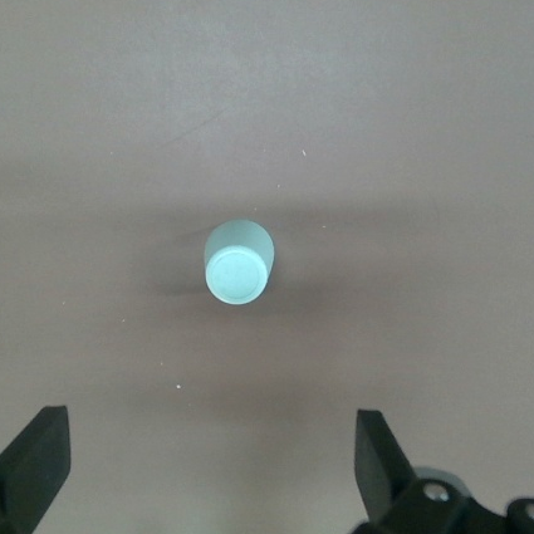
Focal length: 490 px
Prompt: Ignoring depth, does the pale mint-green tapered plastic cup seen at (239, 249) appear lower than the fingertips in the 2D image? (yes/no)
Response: no

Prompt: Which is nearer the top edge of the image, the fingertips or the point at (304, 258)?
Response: the point at (304, 258)

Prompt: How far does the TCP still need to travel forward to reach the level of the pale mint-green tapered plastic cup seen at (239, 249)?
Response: 27.7 cm

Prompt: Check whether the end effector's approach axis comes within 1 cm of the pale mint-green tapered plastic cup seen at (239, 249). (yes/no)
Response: no

